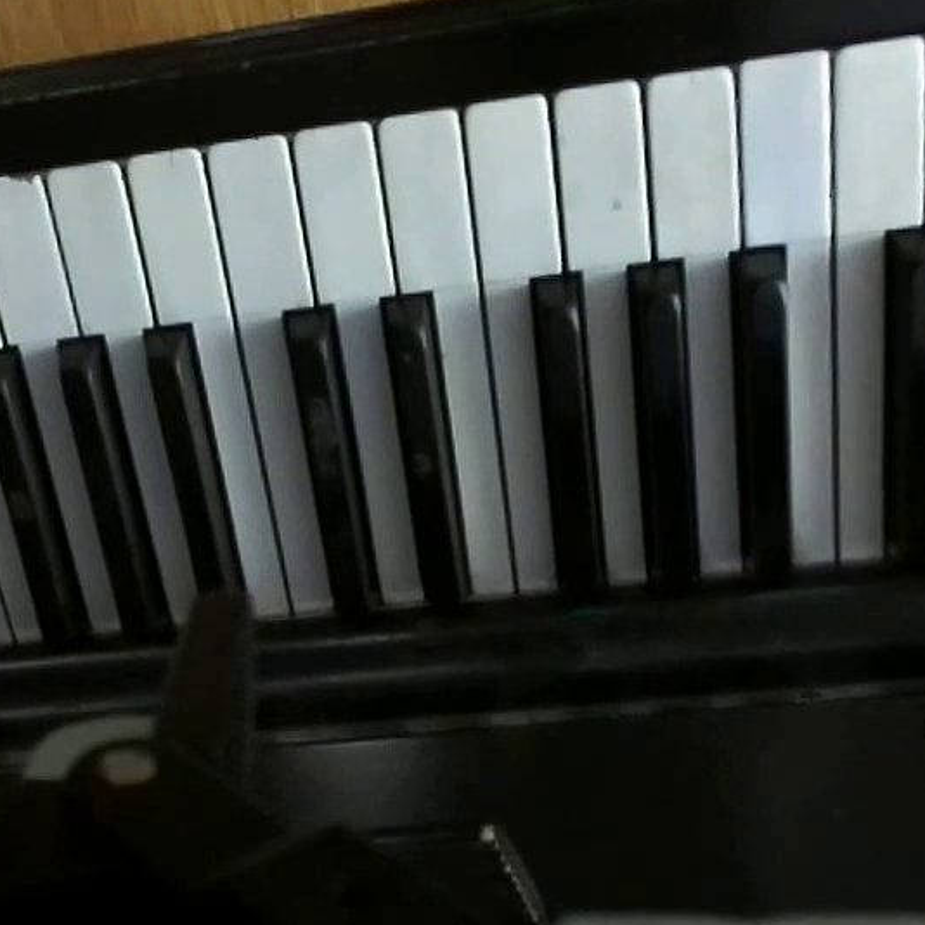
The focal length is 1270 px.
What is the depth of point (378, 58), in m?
0.350
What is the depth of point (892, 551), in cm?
37.2
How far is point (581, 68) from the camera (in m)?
0.341
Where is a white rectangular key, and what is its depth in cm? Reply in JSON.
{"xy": [875, 68], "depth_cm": 32.3}
